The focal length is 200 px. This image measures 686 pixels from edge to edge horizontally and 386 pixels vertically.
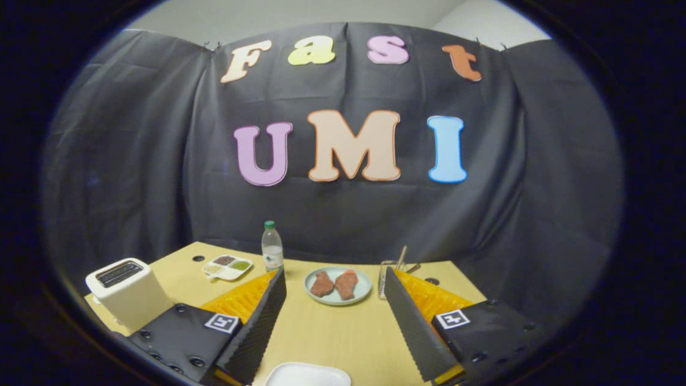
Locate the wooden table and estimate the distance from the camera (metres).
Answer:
[320,334], 0.328 metres

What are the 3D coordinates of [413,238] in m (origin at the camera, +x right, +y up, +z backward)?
(0.275, -0.202, -0.727)

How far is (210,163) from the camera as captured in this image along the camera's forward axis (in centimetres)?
77.3

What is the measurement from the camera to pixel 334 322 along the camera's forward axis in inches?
14.71

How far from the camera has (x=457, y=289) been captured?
1.618 ft

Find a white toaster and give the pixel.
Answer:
(126, 291)

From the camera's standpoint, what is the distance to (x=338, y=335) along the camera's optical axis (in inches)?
12.87

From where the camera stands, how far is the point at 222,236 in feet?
2.721

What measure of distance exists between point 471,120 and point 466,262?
0.684 metres

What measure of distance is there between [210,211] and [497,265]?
1363mm

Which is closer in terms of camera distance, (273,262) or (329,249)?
(273,262)

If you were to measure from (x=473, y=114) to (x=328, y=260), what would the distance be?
0.913 metres

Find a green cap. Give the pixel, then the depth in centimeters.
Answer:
(270, 224), 53.8 centimeters

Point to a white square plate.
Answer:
(308, 385)

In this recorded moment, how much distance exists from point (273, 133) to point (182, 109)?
2.015ft

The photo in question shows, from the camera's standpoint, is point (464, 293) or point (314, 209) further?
point (314, 209)

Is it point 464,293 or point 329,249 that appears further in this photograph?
point 329,249

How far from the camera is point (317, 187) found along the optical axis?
734 mm

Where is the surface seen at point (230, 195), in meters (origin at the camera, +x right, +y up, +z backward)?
(-0.502, -0.009, -0.789)

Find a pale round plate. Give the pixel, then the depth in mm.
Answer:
[337,287], 516 mm

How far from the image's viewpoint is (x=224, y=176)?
775mm

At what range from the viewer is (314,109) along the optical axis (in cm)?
67.4

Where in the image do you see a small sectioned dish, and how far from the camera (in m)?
(227, 267), 0.544 m
